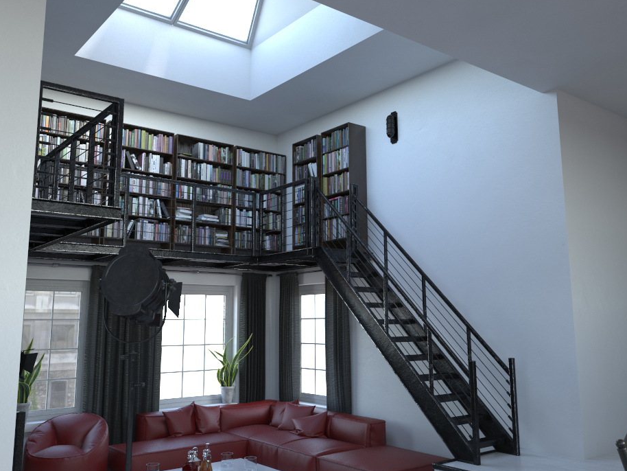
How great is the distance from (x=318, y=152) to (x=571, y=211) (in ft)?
11.4

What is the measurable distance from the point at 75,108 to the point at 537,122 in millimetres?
5389

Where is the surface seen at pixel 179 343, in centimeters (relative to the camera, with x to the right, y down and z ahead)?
(-179, 144, 814)

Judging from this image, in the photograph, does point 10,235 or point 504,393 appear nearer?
point 10,235

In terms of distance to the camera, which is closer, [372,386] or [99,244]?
[99,244]

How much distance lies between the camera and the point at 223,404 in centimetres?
827

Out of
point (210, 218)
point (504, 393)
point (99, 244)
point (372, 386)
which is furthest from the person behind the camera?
point (210, 218)

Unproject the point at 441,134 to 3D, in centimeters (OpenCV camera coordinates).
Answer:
(142, -113, 673)

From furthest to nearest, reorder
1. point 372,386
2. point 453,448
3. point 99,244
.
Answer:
point 372,386
point 99,244
point 453,448

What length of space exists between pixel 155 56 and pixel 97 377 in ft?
12.5

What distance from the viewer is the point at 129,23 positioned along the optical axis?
6.92 metres

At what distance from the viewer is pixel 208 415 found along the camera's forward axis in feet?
24.5

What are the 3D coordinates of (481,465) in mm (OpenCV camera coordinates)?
(1380, 1878, 5025)

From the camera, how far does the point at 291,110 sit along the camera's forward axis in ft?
27.0

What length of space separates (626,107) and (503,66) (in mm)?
1874

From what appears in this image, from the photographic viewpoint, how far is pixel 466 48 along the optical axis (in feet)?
15.8

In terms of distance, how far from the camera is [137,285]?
10.2 ft

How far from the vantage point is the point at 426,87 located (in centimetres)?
696

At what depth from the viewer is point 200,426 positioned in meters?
7.35

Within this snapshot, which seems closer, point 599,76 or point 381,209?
point 599,76

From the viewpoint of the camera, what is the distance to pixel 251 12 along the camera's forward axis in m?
7.49

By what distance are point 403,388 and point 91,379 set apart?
11.9ft

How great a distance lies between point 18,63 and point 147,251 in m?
1.07
